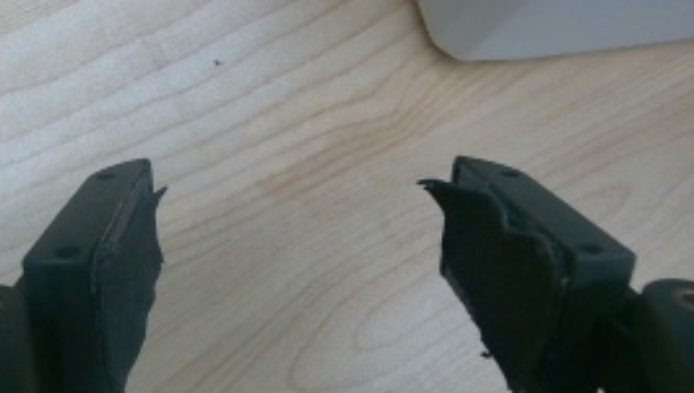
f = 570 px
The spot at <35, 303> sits 7.1 centimeters from the camera.
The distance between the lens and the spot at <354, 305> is 17.2 centimeters.
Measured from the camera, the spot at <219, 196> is 16.6 centimeters away.
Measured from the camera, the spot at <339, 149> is 17.8 centimeters away.
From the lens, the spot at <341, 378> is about 16.8 centimeters away.
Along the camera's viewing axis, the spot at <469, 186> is 11.0 centimeters out.
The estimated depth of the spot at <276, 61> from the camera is 17.7 centimeters.
